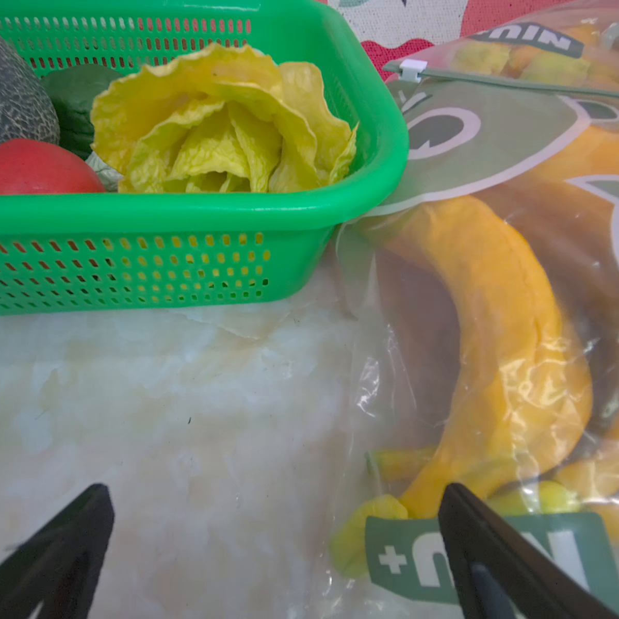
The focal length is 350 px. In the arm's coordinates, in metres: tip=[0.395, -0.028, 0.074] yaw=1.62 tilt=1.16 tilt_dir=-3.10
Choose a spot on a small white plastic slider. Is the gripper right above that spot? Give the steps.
Small white plastic slider: at (410, 67)
Spot straight below the gripper: (278, 536)
Error right in the image ≈ 0.074 m
Error up in the image ≈ 0.200 m
Image right, in the arm's axes = (cos(yaw), sin(yaw)) = (cos(1.62), sin(1.62)) = (-0.049, 0.999)
Image up, in the arm's axes = (-sin(yaw), cos(yaw)) = (-0.999, -0.049)
Move = error right × image right + error up × image up = 0.074 × (-0.049, 0.999) + 0.200 × (-0.999, -0.049) = (-0.203, 0.064) m
Goal = tip + move = (0.395, -0.028) + (-0.203, 0.064) = (0.192, 0.036) m
Length of the move = √((-0.203)² + 0.064²) = 0.213 m
Lined up (within 0.02 m)? 0.213 ≥ 0.02, so no
